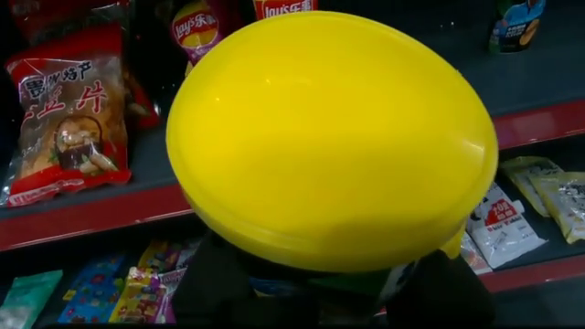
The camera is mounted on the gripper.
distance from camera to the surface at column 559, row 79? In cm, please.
~38.5 centimeters

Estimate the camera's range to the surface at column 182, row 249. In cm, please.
~81.3 centimeters

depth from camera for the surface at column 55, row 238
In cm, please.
~39.3 centimeters

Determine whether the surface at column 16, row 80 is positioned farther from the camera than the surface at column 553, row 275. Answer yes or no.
No

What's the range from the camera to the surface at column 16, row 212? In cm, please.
~39.4 centimeters

